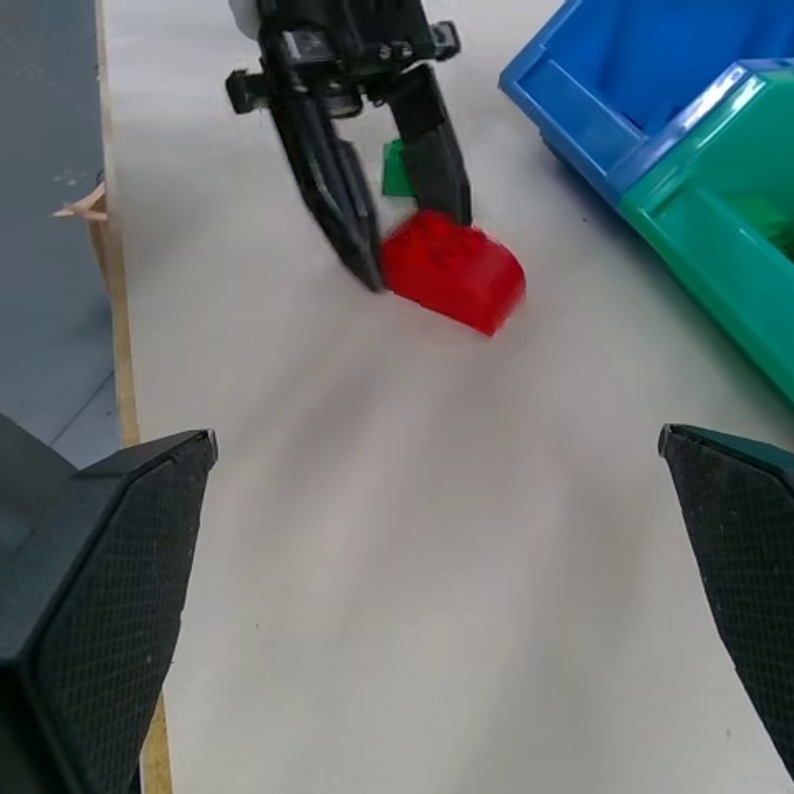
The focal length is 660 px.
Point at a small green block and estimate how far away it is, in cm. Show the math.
Location: (396, 166)
Edge pixels: (389, 143), (398, 195)
Apparent size = √((398 - 389)² + (195 - 143)²) = 53 px
Real size ≈ 2.2 cm
Depth = focal length × real size / apparent size = 660 × 2.2 / 53 = 27.4 cm
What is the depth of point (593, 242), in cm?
28.8
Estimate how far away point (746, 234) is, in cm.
22.5
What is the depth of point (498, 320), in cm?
24.4
